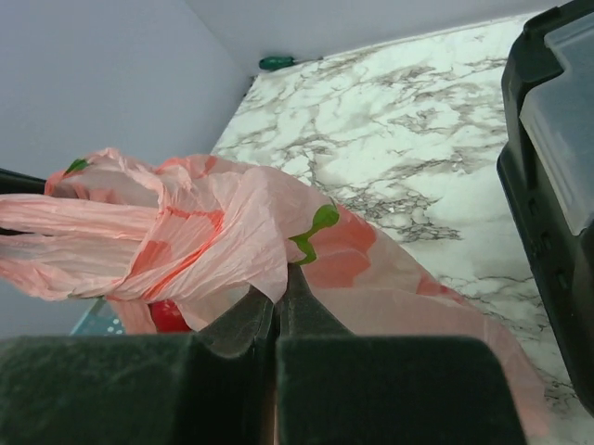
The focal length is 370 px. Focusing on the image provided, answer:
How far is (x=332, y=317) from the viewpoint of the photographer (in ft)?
0.293

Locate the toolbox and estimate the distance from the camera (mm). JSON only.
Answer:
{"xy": [557, 139], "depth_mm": 149}

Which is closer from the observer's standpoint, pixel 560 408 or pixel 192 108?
pixel 560 408

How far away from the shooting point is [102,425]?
0.029 m

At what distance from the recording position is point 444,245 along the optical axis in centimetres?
37.4

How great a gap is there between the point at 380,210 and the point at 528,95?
27.9 centimetres

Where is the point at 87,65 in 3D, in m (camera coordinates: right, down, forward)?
(-0.372, -0.280, 0.633)

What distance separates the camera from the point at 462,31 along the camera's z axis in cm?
51.9

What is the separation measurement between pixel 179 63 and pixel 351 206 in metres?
0.526

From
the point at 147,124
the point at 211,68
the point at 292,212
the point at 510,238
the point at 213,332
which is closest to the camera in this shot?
the point at 213,332

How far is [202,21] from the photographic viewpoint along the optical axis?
0.777 meters

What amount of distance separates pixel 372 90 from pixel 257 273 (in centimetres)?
51.7

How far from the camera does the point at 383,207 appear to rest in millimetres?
443

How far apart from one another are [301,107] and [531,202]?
501 millimetres

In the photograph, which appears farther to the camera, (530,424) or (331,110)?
(331,110)

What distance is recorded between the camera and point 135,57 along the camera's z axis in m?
0.689

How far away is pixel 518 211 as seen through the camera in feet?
0.769

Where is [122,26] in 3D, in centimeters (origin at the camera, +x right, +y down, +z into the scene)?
(-32.8, -36.6, 66.5)

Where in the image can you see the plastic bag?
(214, 232)
